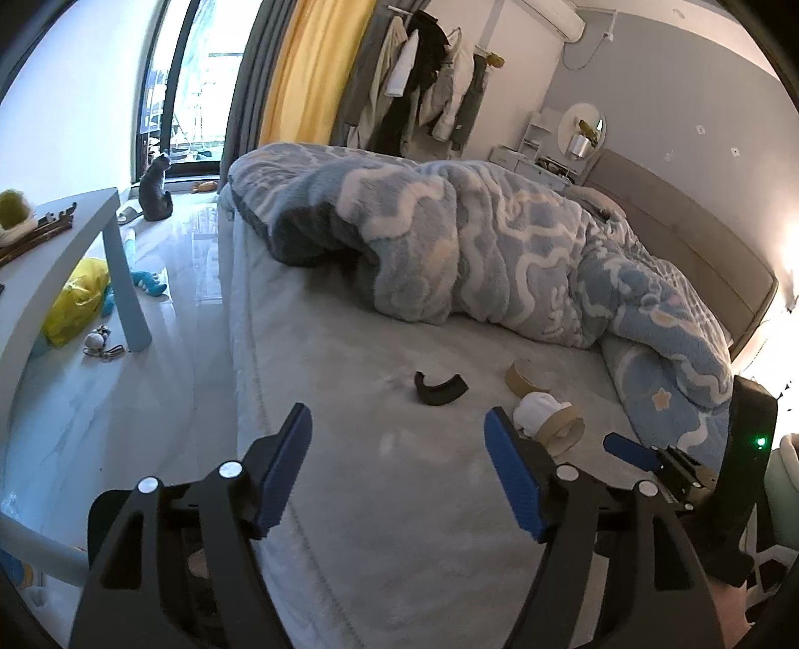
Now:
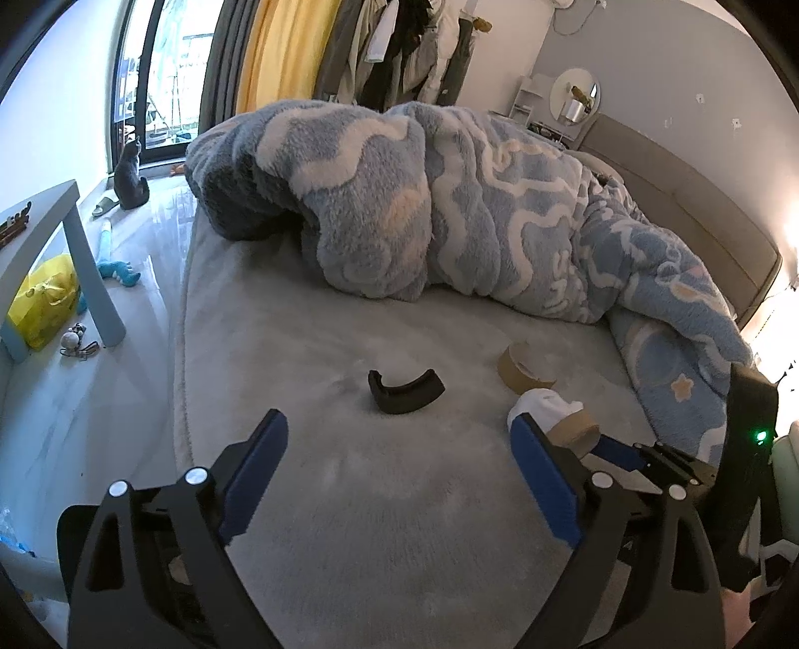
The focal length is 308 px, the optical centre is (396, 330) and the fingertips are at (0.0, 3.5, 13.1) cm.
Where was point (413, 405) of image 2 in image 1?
[445, 399]
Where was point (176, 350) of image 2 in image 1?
[244, 352]
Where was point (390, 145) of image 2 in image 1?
[433, 204]
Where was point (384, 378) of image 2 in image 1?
[426, 378]
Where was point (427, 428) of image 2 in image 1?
[455, 417]
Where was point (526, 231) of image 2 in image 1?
[530, 270]
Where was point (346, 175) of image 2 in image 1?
[404, 228]
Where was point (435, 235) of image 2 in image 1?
[460, 274]
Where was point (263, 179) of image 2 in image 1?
[340, 225]
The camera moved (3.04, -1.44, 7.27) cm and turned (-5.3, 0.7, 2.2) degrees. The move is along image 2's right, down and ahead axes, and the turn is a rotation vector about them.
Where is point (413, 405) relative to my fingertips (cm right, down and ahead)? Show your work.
In image 1: (445, 399)
Lens distortion: small
With the camera's turn undone = (445, 399) rotated by (5.3, -0.7, -2.2) degrees = (442, 368)
Shift in y = 368 - 405 = -37 px
Pixels from centre = 368 - 330 = 38 px
Depth = (focal length * move down - pixels from centre * move ahead) / shift = (308 * (-1.44) - 38 * 7.27) / (-37) = (-443.52 - 276.26) / (-37) = -719.78 / (-37) = 19.5 cm
Right of the camera = (x - centre x) * depth / focal length = (413 - 396) * 19.5 / 308 = 1.1 cm
Down from the camera = (y - centre y) * depth / focal length = (405 - 330) * 19.5 / 308 = 4.7 cm
From the fingertips = (right, down, depth) - fingertips = (1.1, 4.7, 19.5) - (0.0, 3.5, 13.1) = (1.1, 1.2, 6.4) cm
Between the fingers? no
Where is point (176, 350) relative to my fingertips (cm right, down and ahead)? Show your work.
In image 1: (244, 352)
Lens distortion: too large to triangulate
Estimated depth ~ 20.9 cm
Right of the camera ~ -18.5 cm
Down from the camera ~ 1.7 cm
From the fingertips = (right, down, depth) - fingertips = (-18.5, 1.7, 20.9) - (0.0, 3.5, 13.1) = (-18.5, -1.8, 7.8) cm
Between the fingers? no
